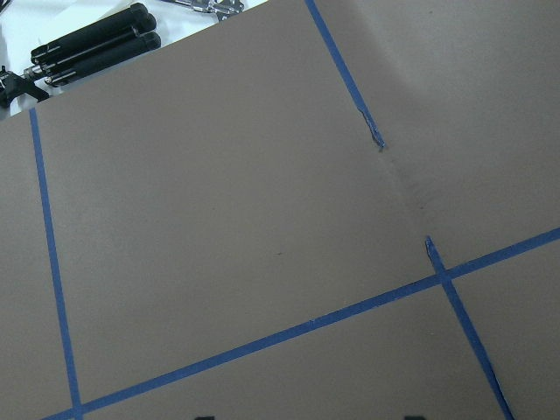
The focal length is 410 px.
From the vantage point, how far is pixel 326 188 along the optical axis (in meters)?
0.45

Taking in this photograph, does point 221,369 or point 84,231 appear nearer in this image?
point 221,369

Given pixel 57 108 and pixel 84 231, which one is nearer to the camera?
pixel 84 231

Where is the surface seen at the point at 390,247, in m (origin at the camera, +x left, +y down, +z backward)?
(-0.112, 0.035, -0.414)

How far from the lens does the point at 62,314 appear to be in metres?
0.47

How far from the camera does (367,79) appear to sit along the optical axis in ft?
1.54

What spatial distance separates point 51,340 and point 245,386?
234 mm

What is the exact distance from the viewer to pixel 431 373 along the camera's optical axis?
37.6 cm

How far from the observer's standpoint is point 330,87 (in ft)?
1.57

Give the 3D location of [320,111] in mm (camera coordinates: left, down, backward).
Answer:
(-47, -117, -471)

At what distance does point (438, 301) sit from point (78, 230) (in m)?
0.41

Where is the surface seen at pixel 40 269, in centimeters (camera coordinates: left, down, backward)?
(28.9, 6.9, -48.9)

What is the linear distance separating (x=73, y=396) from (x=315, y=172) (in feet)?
1.17

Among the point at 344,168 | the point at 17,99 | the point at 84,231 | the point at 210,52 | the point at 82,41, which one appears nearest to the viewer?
the point at 344,168

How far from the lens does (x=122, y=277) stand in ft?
1.52

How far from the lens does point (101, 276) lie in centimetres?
47.0

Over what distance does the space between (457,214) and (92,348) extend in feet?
1.36

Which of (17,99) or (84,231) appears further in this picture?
(17,99)

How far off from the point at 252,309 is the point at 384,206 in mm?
175

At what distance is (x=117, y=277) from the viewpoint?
466mm

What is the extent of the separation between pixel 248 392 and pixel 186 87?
367mm

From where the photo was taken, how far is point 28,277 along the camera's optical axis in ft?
1.60

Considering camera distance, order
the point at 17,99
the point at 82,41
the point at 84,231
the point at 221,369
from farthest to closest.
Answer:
the point at 17,99, the point at 82,41, the point at 84,231, the point at 221,369
